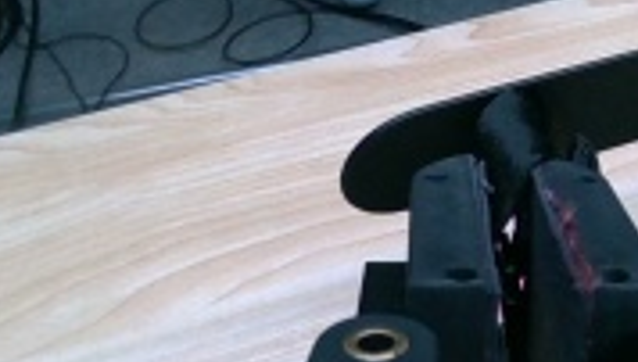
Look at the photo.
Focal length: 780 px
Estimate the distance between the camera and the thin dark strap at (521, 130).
10 centimetres or so.
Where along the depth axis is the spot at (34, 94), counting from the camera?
I'd say 137 centimetres.
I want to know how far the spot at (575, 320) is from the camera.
7 centimetres.
